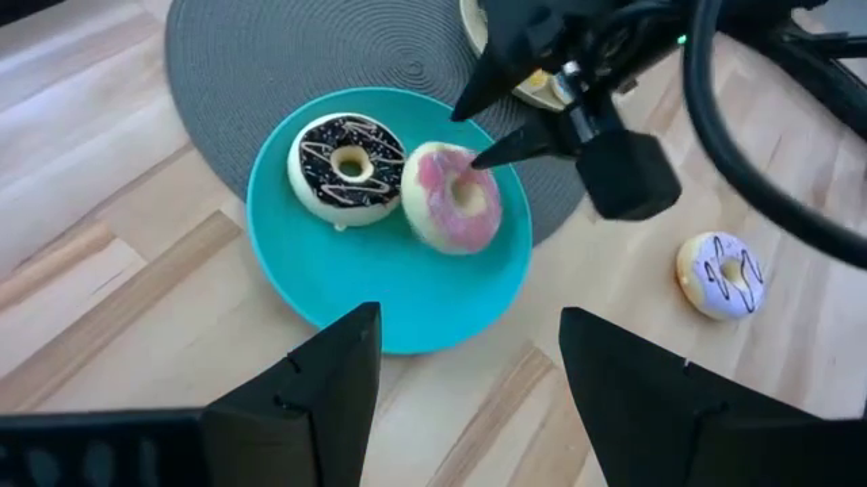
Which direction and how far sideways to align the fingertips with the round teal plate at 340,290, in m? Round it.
left: 0.07

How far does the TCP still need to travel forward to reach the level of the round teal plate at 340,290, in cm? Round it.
16

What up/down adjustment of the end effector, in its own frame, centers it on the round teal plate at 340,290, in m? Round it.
down: 0.06

